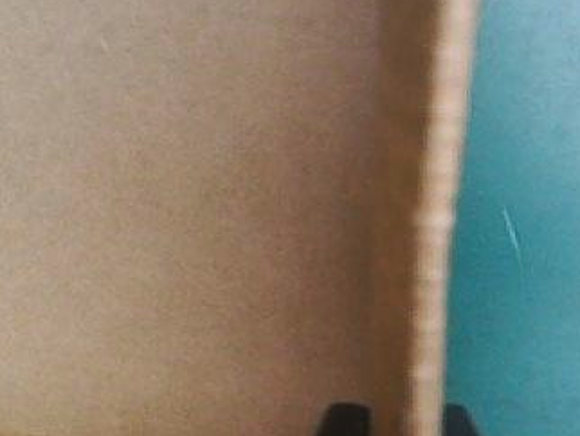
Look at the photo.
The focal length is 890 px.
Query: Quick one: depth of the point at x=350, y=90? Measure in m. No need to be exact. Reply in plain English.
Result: Depth: 0.17 metres.
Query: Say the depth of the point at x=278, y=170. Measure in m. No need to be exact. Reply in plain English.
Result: It's roughly 0.17 metres from the lens.
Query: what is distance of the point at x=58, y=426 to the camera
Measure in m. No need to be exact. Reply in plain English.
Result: About 0.19 metres from the camera.
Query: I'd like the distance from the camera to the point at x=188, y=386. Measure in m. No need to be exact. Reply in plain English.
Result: Close to 0.18 metres.
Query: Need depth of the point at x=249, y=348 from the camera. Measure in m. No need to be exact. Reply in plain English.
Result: About 0.18 metres from the camera.
